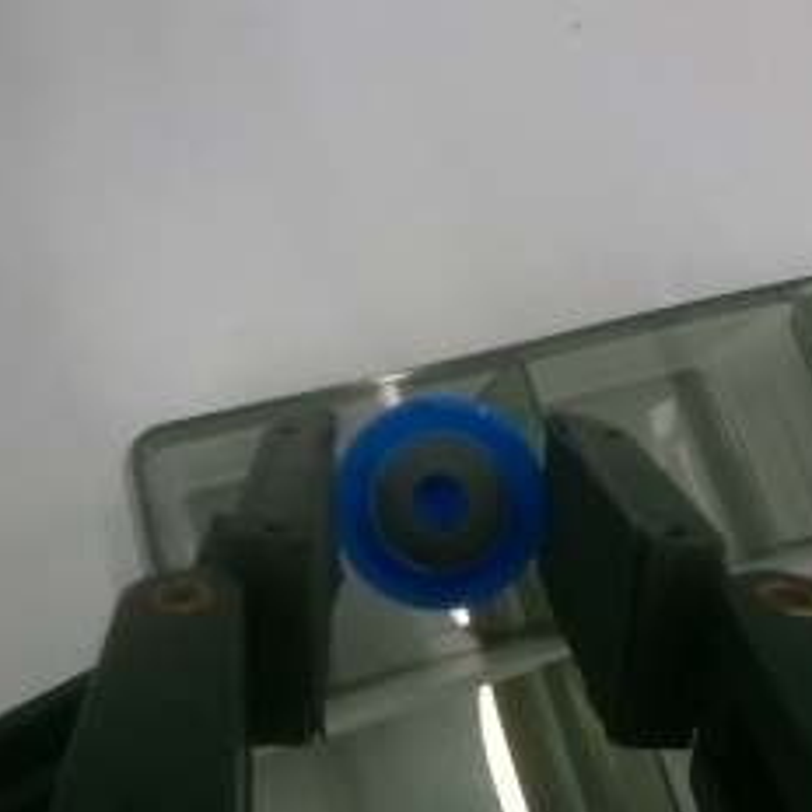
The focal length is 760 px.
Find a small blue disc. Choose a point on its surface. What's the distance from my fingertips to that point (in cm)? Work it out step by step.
Where the fingertips would meet: at (429, 464), depth: about 11.2 cm
Small blue disc: at (467, 505), depth: about 8.6 cm
Forward = object depth - fingertip depth = 8.6 - 11.2 = -2.6 cm
Right of the fingertips: about 0.2 cm
Down from the fingertips: about 0.3 cm
Straight-line distance = sqrt(forward^2 + right^2 + down^2) = sqrt((-2.6)^2 + 0.2^2 + 0.3^2) = 2.6 cm
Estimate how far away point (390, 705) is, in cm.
14.5
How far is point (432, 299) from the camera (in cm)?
17.6
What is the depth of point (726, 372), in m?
0.176
